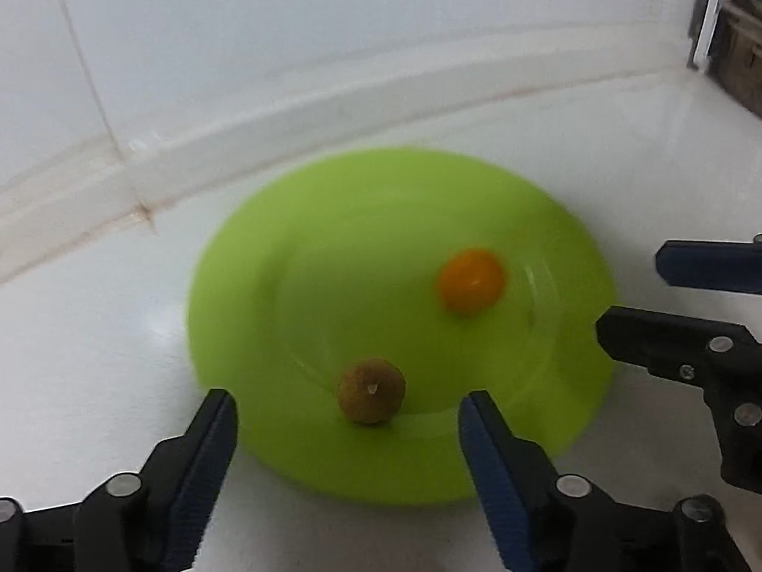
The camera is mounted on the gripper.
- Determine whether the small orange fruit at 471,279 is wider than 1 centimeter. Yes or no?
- Yes
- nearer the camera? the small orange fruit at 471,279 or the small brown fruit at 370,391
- The small brown fruit
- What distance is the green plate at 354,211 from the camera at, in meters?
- 0.259 meters
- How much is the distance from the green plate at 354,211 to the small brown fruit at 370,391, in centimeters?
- 11.9 centimeters
